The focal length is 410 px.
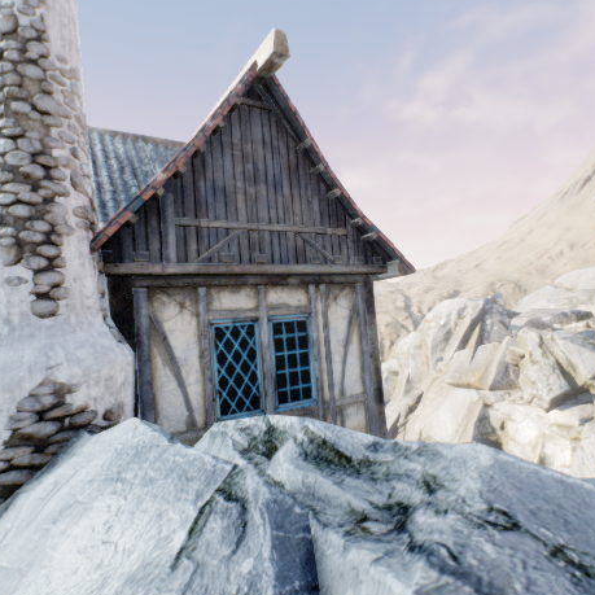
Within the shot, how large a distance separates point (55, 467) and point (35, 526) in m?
0.66

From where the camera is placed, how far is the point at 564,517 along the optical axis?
1.96 metres

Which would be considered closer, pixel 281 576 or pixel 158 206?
pixel 281 576

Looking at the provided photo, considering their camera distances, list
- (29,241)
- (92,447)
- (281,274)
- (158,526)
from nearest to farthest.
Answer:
(158,526) < (92,447) < (29,241) < (281,274)

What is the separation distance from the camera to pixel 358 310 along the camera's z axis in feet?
22.1

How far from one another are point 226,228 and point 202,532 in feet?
13.0

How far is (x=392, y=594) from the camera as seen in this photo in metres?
1.64

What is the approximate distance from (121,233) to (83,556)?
3.36 meters

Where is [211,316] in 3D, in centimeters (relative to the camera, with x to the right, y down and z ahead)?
(-112, 25, 541)

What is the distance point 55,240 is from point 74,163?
2.87 feet

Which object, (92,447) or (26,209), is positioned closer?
(92,447)

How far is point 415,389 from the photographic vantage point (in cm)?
3222

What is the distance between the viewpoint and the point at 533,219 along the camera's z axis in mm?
74616

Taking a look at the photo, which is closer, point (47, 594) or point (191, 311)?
point (47, 594)

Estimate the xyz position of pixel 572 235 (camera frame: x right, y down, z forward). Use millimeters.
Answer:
(37784, -8593, 56779)

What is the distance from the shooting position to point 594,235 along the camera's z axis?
176 ft

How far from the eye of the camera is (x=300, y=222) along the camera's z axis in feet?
20.1

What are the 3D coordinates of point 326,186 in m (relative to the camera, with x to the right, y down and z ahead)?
(0.44, -1.74, 6.43)

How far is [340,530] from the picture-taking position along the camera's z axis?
6.85ft

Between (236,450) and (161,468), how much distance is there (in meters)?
1.12

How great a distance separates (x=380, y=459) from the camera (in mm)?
2713

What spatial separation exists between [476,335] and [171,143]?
94.8 feet

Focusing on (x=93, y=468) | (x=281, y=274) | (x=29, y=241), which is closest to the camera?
(x=93, y=468)
